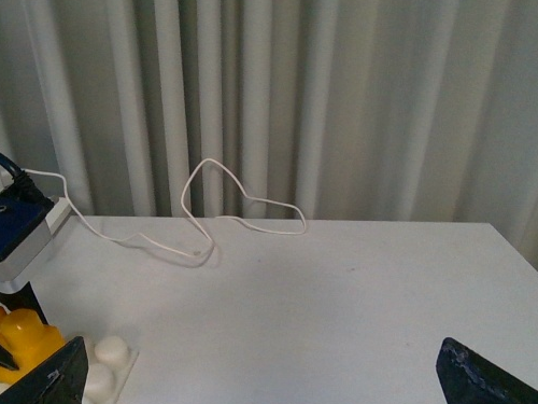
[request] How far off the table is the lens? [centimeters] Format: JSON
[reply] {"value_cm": 27.2}
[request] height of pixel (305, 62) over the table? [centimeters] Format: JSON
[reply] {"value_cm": 19.5}
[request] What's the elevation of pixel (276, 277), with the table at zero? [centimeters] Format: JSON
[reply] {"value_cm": 0.0}
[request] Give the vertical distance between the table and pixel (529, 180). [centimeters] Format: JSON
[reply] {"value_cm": 5.3}
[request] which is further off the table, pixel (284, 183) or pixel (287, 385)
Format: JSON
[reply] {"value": "pixel (284, 183)"}
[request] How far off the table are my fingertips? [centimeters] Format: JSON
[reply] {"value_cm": 20.0}
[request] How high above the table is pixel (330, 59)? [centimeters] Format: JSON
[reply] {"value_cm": 20.0}
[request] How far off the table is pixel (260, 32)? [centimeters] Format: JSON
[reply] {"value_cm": 23.0}
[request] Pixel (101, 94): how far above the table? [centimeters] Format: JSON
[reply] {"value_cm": 15.5}
